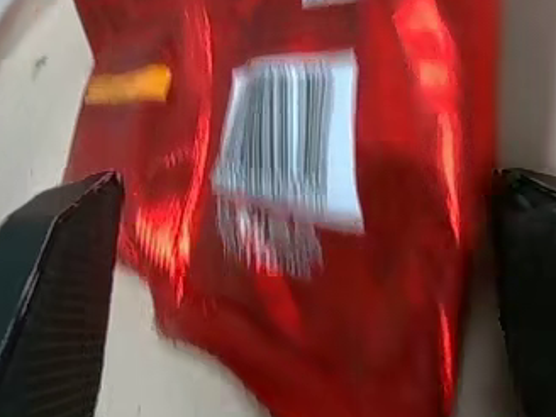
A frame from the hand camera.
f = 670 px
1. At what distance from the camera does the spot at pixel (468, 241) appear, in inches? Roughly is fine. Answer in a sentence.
The z-distance from the camera to the spot at pixel (468, 241) is 3 inches.
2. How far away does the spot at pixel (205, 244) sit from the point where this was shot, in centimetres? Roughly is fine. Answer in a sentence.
Relative to the camera, the spot at pixel (205, 244) sits at a depth of 12 centimetres.
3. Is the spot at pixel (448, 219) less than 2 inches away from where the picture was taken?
no
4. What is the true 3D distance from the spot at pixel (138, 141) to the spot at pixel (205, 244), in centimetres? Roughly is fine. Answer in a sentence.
The distance separating the spot at pixel (138, 141) and the spot at pixel (205, 244) is roughly 4 centimetres.
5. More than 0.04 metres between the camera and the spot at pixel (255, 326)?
yes
